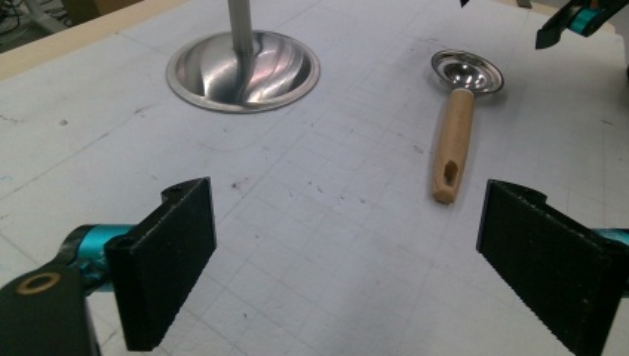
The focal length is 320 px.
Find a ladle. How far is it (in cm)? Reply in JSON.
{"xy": [466, 70], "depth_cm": 33.4}
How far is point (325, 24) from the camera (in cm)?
40.3
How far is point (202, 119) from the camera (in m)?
0.270
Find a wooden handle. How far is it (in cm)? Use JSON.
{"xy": [451, 156], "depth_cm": 23.7}
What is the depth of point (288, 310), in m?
0.174
